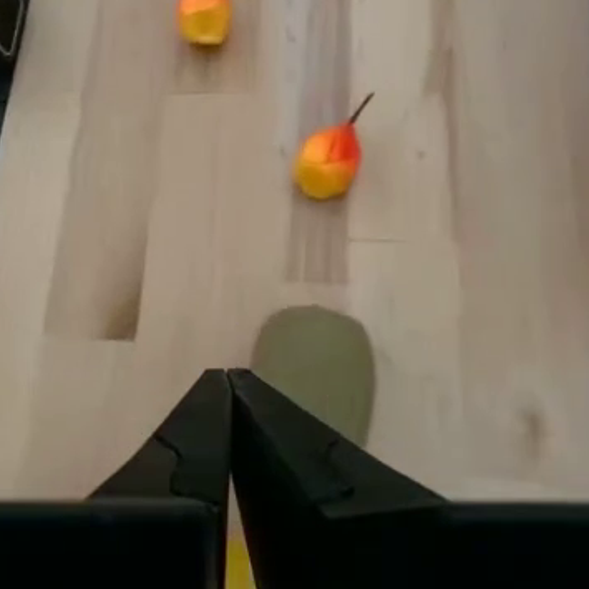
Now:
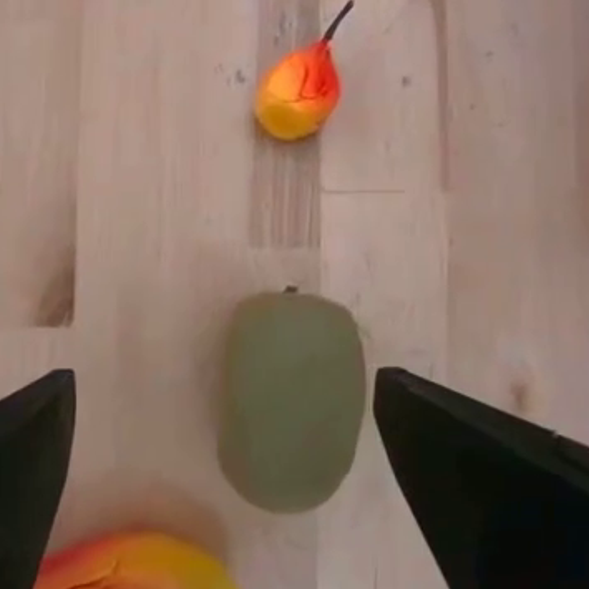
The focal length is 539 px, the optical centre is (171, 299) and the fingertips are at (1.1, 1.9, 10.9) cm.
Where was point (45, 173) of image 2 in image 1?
[124, 223]
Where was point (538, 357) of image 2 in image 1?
[548, 390]
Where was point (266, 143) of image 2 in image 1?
[302, 202]
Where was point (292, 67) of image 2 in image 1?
[322, 137]
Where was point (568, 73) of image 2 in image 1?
[563, 150]
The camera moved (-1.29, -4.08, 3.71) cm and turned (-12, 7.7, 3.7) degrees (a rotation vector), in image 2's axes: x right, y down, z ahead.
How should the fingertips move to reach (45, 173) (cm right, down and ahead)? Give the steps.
Same point in image 1: (124, 223)
Lens distortion: small
With the camera's turn undone = (124, 223) rotated by (12, -7.7, -3.7) degrees = (36, 105)
Shift in y = 105 - 173 = -68 px
Pixels from centre = 105 - 299 = -194 px
Depth = (focal length × move down - pixels from centre × move ahead) / shift = (539 × (-4.08) - (-194) × 3.71) / (-68) = (-2199.12 - (-719.74)) / (-68) = -1479.38 / (-68) = 21.8 cm
Right of the camera = (x - centre x) × depth / focal length = (45 - 171) × 21.8 / 539 = -5.1 cm
Down from the camera = (y - centre y) × depth / focal length = (173 - 299) × 21.8 / 539 = -5.1 cm
From the fingertips = (right, down, depth) - fingertips = (-5.1, -5.1, 21.8) - (1.1, 1.9, 10.9) = (-6.2, -7.0, 10.9) cm
Between the fingers? no
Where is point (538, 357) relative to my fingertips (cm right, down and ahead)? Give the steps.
Same point in image 1: (548, 390)
Lens distortion: small
With the camera's turn undone = (548, 390) rotated by (12, -7.7, -3.7) degrees = (447, 253)
Shift in y = 253 - 357 = -104 px
Pixels from centre = 253 - 299 = -46 px
Depth = (focal length × move down - pixels from centre × move ahead) / shift = (539 × (-4.08) - (-46) × 3.71) / (-104) = (-2199.12 - (-170.66)) / (-104) = -2028.46 / (-104) = 19.5 cm
Right of the camera = (x - centre x) × depth / focal length = (538 - 171) × 19.5 / 539 = 13.3 cm
Down from the camera = (y - centre y) × depth / focal length = (357 - 299) × 19.5 / 539 = 2.1 cm
From the fingertips = (right, down, depth) - fingertips = (13.3, 2.1, 19.5) - (1.1, 1.9, 10.9) = (12.2, 0.2, 8.6) cm
Between the fingers? no
